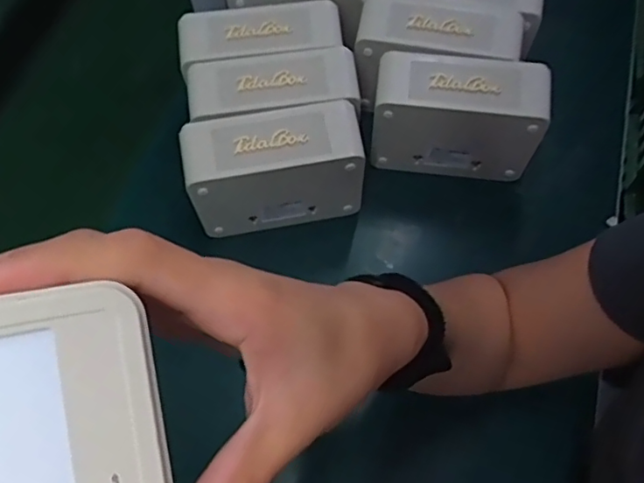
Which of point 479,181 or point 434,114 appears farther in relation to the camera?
point 479,181

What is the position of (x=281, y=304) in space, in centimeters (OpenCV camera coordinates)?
(-1.3, 2.1, 19.2)

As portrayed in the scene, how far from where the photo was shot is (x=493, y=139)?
487 mm

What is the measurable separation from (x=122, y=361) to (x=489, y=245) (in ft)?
1.452

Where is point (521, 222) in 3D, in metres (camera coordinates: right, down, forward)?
(0.181, -0.017, 0.533)

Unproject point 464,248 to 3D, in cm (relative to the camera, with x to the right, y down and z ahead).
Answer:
(13.2, 0.7, 54.7)

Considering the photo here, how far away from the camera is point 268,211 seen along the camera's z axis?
496 mm

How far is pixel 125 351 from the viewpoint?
0.502ft

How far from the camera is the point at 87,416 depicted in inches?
5.77

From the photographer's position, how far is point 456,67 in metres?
0.466

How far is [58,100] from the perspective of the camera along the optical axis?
585mm

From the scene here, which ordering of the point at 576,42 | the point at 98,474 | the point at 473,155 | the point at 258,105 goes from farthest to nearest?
the point at 576,42
the point at 473,155
the point at 258,105
the point at 98,474

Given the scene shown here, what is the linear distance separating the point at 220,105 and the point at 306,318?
303 mm

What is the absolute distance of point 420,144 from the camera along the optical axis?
50.7cm

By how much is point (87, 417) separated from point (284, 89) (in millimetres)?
359

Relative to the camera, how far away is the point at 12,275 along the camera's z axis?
14.9 centimetres

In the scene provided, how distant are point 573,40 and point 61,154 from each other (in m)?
0.630

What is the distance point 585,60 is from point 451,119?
42.3 cm

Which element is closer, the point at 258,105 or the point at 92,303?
the point at 92,303

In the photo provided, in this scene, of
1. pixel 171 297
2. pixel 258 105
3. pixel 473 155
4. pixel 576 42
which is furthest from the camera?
pixel 576 42

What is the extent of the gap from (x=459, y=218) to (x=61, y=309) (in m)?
0.438

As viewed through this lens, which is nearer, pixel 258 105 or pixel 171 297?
pixel 171 297

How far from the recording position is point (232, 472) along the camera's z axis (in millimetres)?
178
